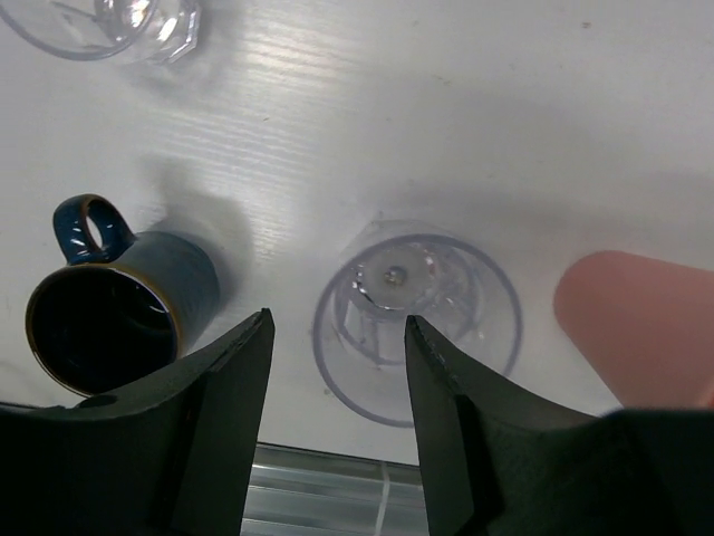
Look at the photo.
Prompt: fingers to the dark blue mug at (113, 325) how far
Use mm.
Response: 138

